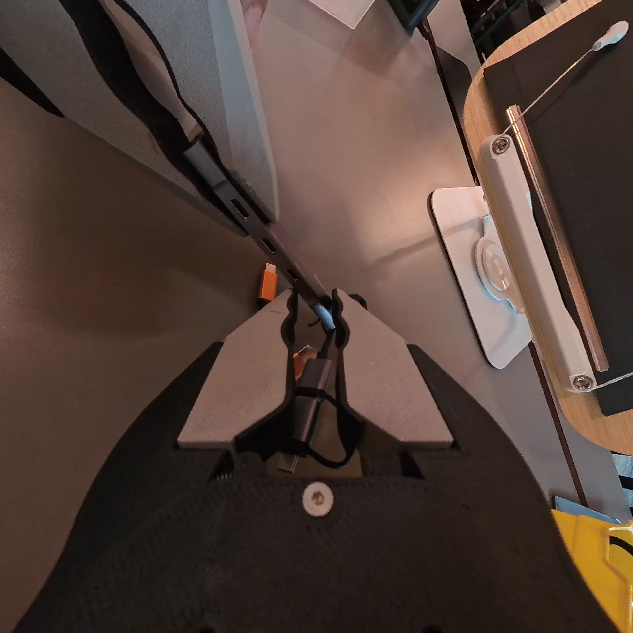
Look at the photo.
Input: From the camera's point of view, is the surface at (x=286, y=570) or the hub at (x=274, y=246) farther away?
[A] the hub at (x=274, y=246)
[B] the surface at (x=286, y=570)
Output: A
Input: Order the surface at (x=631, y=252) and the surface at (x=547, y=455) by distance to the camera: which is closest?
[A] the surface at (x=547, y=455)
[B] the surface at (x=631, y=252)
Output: B
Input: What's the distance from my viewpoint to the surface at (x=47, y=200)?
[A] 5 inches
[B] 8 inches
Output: A
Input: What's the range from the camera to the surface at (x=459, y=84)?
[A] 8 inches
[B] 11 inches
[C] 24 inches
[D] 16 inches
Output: D
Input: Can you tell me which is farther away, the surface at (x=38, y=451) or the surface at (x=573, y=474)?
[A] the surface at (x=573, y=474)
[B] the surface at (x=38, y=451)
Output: A
